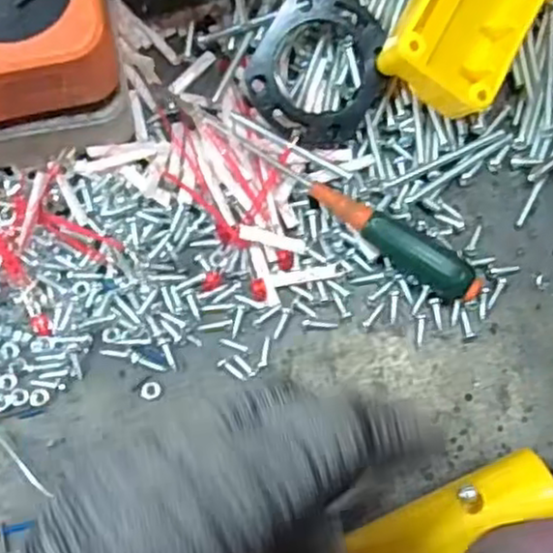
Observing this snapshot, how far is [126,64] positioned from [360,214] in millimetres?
122

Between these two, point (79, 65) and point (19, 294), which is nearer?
point (79, 65)

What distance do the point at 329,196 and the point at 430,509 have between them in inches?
4.85

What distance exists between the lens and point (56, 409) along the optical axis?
284mm

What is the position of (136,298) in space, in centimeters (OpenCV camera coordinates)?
(-5.5, 0.9, 28.9)

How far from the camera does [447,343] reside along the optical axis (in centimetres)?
28.2

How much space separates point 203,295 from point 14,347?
0.250 ft

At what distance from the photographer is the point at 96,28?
0.243 m

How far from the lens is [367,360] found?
0.928 feet

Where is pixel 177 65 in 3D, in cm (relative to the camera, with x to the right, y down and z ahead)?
(-4.2, -9.0, 31.4)

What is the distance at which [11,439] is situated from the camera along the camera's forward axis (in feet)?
0.921

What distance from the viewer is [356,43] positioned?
0.957 feet

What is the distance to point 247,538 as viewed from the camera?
150 mm

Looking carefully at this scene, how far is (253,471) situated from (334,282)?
141 millimetres

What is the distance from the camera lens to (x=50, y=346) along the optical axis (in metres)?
0.286

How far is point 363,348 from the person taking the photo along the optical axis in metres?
0.284

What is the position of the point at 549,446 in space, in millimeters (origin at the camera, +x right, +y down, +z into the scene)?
(108, 67, 271)

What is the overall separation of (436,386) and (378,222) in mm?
69

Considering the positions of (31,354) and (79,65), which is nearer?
(79,65)

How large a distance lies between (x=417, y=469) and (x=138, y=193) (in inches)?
6.10
